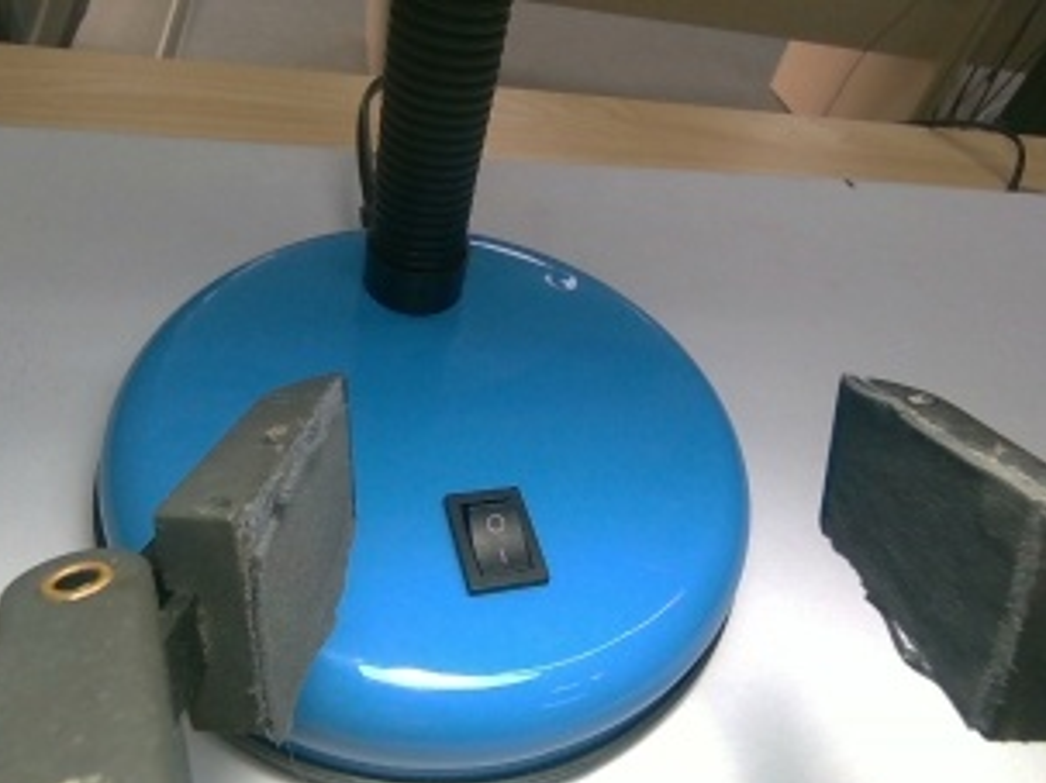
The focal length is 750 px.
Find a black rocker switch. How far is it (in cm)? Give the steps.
Position in the image: (495, 543)
Endpoints: (483, 490), (509, 587)
Size in the image = sqrt((509 - 483)**2 + (587 - 490)**2) = 100 px
Real size ~ 2.0 cm
Depth = focal length * real size / size in the image = 750 * 2.0 / 100 = 15.0 cm
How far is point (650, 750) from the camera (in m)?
0.145
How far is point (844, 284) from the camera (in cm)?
27.1
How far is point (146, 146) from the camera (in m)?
0.247
